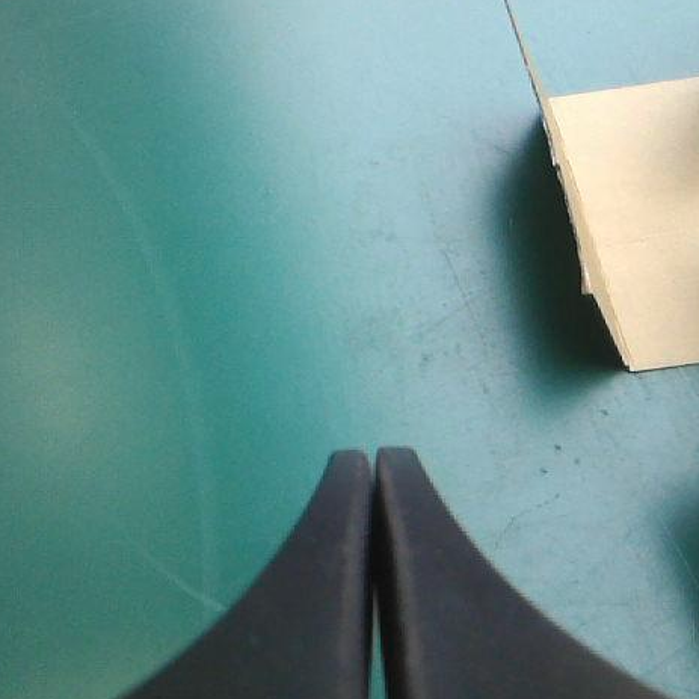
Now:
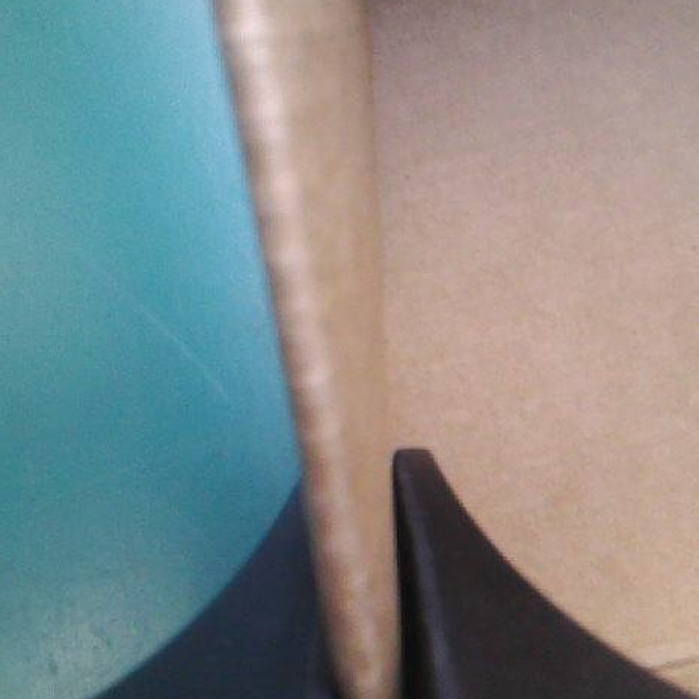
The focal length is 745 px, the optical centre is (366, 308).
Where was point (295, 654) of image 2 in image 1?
on the gripper
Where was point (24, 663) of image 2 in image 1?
[468, 362]
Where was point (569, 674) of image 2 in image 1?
on the gripper
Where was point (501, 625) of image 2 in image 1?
on the gripper
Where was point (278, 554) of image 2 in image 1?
on the gripper
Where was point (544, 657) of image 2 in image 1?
on the gripper
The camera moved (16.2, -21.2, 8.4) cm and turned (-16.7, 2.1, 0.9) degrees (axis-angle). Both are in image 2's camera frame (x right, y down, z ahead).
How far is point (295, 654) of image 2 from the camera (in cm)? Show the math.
Same point in image 1: it moves with the camera, so can't triangulate
Estimated depth ~ 6.6 cm
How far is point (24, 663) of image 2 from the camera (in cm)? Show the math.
Same point in image 1: (468, 362)
Lens distortion: small
Corrected for the turn = (468, 362) rotated by (16.7, -2.1, -0.9) degrees = (441, 141)
Parallax in y = 141 - 663 = -522 px
Pixels from centre = 141 - 308 = -167 px
Depth = (focal length * move down - pixels from centre * move ahead) / parallax = (745 * (-21.2) - (-167) * 8.4) / (-522) = (-15794 - (-1402.8)) / (-522) = -14391.2 / (-522) = 27.6 cm
